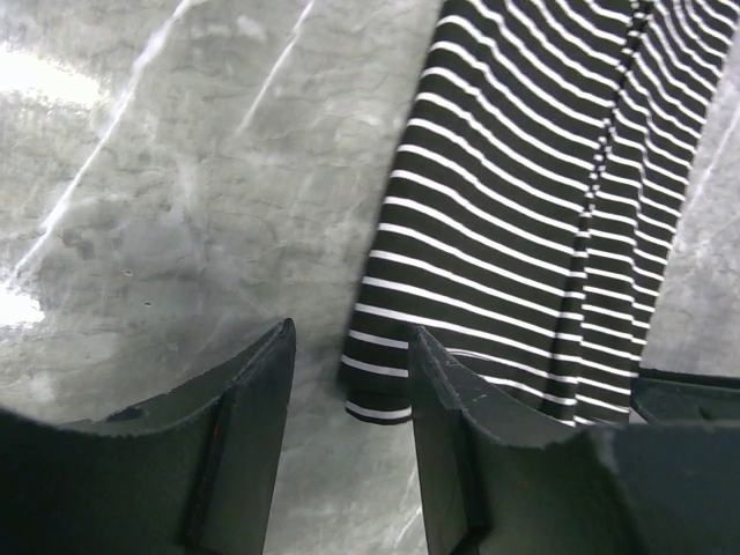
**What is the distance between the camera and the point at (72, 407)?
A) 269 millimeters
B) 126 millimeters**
B) 126 millimeters

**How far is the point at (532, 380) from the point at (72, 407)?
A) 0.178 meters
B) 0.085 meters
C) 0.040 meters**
A) 0.178 meters

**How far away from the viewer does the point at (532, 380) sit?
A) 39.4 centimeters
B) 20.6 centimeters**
B) 20.6 centimeters

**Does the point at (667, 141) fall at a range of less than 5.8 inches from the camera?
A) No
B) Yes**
A) No

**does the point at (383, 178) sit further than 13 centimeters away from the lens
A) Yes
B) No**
A) Yes

